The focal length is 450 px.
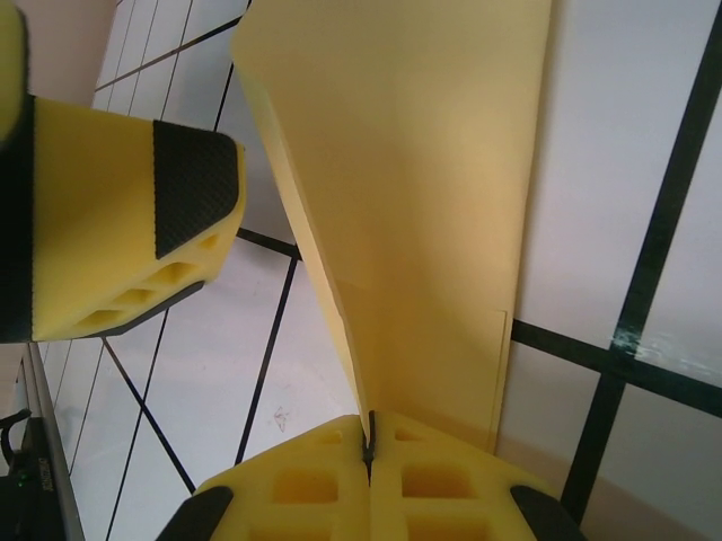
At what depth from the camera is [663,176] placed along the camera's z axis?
7.2 centimetres

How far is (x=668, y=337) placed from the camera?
0.067 meters

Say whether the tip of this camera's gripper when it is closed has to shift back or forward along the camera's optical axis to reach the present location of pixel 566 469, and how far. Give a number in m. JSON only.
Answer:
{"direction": "back", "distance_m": 0.018}

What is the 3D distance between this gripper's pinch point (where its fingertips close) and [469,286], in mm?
38

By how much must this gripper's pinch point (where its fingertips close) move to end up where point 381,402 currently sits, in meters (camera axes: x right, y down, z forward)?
(0.003, -0.004, 0.014)

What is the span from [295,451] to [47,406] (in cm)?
45.0

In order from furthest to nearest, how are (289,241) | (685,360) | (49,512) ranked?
(49,512)
(289,241)
(685,360)

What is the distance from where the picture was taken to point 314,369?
0.424 feet

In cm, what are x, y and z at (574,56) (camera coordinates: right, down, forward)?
(4.2, -4.3, 8.6)

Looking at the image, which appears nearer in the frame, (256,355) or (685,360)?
(685,360)

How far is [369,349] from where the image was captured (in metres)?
0.113

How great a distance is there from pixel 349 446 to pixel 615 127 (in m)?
0.073

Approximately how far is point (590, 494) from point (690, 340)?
0.095 ft

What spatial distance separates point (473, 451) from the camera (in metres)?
0.073

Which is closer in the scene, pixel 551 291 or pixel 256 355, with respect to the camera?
pixel 551 291

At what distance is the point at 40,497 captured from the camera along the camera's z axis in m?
0.322

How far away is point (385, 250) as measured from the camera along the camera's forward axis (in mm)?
114

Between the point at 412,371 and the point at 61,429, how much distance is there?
37.0 centimetres

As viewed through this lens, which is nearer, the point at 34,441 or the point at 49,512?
the point at 49,512

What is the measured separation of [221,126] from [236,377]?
122 mm

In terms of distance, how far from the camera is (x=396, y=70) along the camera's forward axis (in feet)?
0.394

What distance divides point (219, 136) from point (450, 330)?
2.43 inches

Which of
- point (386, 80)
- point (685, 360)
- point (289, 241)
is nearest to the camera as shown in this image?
point (685, 360)

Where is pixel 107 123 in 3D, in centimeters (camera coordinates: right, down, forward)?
(-5.3, -3.2, 9.2)

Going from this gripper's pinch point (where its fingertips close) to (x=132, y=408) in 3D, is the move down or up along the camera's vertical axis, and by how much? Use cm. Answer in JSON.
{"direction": "down", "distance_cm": 3.7}

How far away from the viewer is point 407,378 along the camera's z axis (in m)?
0.102

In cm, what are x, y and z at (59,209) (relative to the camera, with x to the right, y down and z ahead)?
(-6.1, -1.3, 8.9)
